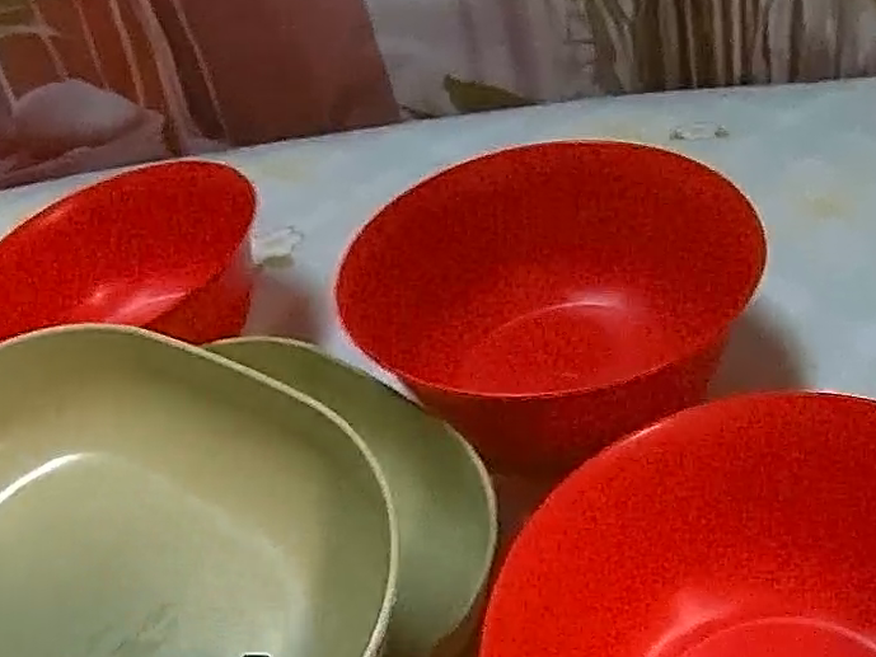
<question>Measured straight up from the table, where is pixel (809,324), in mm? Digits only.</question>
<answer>0</answer>
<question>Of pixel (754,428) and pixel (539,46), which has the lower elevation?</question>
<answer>pixel (539,46)</answer>
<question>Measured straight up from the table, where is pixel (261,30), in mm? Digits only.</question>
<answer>31</answer>
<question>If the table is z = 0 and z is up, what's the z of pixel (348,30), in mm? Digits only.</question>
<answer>21</answer>
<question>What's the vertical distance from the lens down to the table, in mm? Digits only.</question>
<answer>194</answer>
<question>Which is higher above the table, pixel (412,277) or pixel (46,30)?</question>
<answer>pixel (46,30)</answer>
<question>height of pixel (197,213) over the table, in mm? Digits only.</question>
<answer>37</answer>
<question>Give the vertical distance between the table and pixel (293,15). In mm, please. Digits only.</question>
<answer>37</answer>
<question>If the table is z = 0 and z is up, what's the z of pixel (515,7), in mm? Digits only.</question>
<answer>22</answer>
